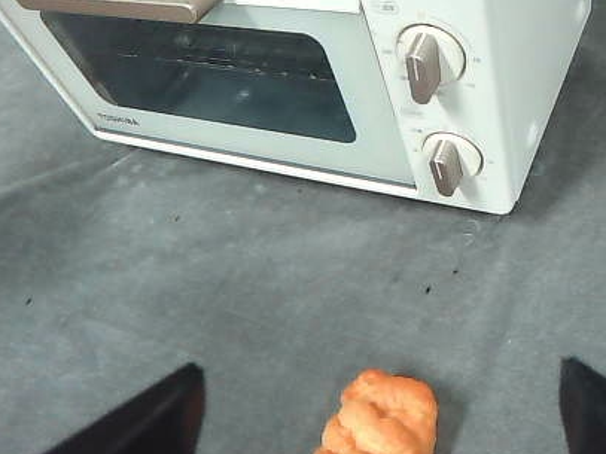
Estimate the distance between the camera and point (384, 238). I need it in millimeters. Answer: ~457 mm.
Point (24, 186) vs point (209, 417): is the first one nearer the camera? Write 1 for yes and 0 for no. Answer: 0
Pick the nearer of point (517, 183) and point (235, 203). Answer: Point (517, 183).
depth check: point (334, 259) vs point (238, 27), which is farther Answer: Point (334, 259).
